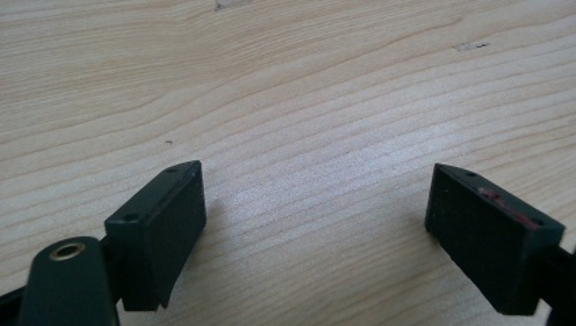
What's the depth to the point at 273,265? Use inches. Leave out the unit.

4.0

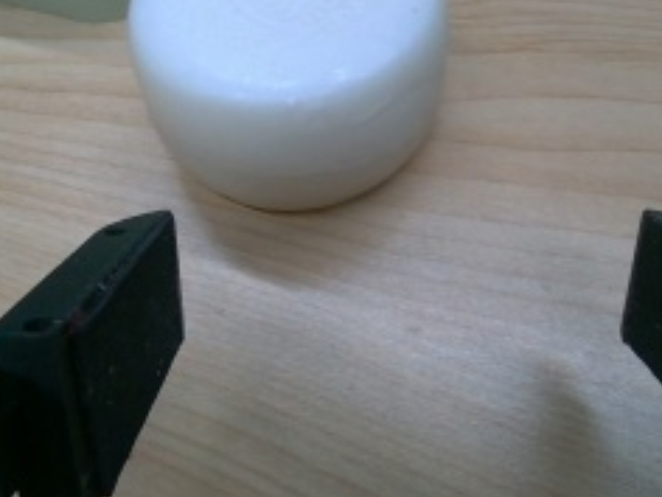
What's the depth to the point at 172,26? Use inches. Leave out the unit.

4.4

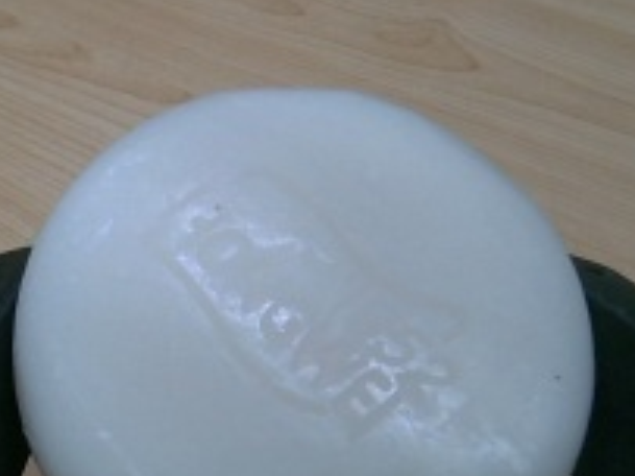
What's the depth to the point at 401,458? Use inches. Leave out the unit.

2.6

